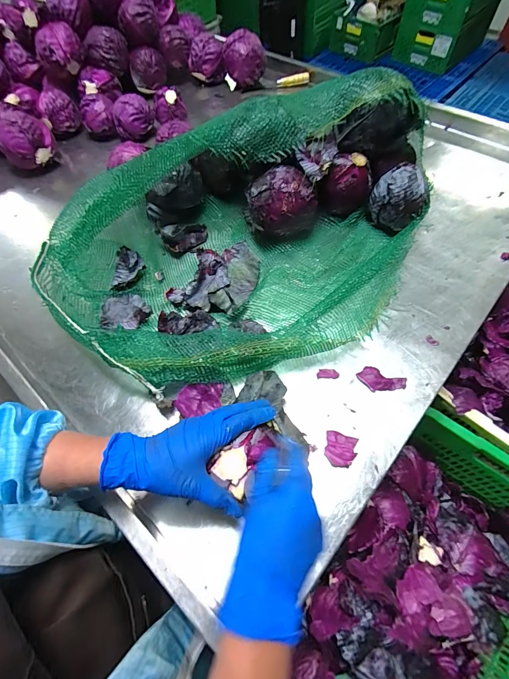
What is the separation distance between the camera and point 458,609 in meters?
0.58

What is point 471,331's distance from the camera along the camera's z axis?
53.6 centimetres

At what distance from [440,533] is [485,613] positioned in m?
0.16

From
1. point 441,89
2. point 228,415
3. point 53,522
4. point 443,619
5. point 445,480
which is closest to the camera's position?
point 53,522

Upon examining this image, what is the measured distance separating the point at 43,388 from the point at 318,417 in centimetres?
43.8

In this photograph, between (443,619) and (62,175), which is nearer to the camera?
(443,619)

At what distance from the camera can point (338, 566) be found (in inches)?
24.83

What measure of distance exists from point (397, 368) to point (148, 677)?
45.2 centimetres

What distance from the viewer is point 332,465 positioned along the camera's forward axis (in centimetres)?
44.2

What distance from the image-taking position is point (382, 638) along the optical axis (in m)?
0.57

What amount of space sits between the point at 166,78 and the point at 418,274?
94.9 cm

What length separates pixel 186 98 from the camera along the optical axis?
101.6 cm

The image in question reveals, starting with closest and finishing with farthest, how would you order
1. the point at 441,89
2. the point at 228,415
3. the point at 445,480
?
the point at 228,415, the point at 445,480, the point at 441,89

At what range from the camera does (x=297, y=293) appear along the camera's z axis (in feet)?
1.93

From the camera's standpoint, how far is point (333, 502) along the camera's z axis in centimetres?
42.2

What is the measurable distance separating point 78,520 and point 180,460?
0.376 feet

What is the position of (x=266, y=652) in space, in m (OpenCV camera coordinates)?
(0.009, 0.229, 0.243)

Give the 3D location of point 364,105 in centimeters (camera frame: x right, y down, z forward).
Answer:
(18.5, -39.4, 54.4)

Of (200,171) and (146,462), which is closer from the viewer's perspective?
(146,462)

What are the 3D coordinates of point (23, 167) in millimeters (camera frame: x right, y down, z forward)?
(-570, -425, 789)

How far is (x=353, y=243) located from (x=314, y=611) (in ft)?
2.24

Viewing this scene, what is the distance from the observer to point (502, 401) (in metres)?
0.68

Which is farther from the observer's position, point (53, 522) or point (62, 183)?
point (62, 183)
